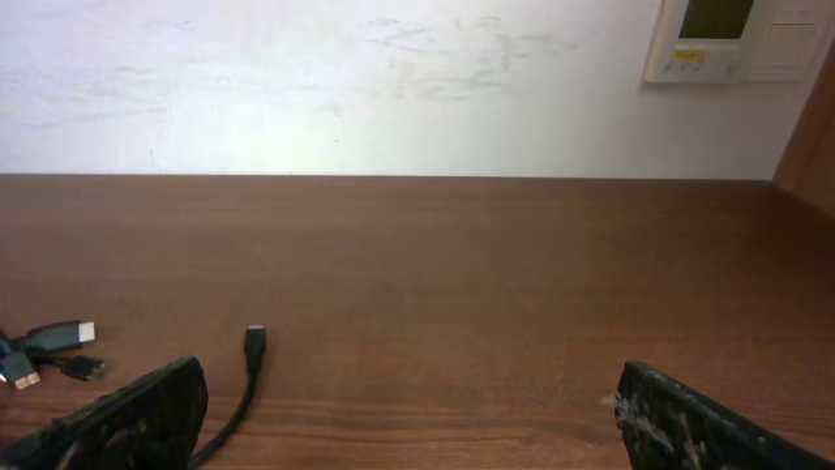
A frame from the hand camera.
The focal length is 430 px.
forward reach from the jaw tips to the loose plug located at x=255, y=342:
18.9 centimeters.
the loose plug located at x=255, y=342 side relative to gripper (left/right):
Left.
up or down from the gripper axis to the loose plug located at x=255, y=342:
Down.
